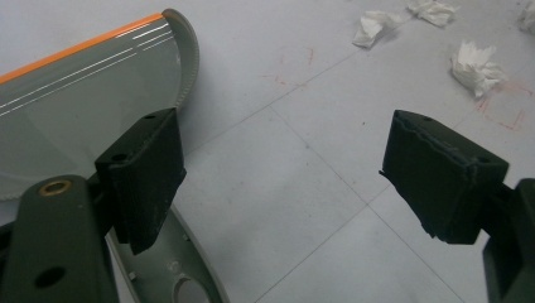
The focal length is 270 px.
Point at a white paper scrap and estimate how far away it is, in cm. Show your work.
Pixel: (478, 73)
Opposite edges: (461, 42), (490, 88)
Apparent span = √((490 - 461)² + (88 - 42)²) = 54 px
Real span ≈ 4.1 cm
Distance = focal length · real span / apparent span = 270 · 4.1 / 54 = 20.5 cm
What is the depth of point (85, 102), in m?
0.20
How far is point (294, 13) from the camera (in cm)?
24.9
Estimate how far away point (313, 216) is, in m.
0.15
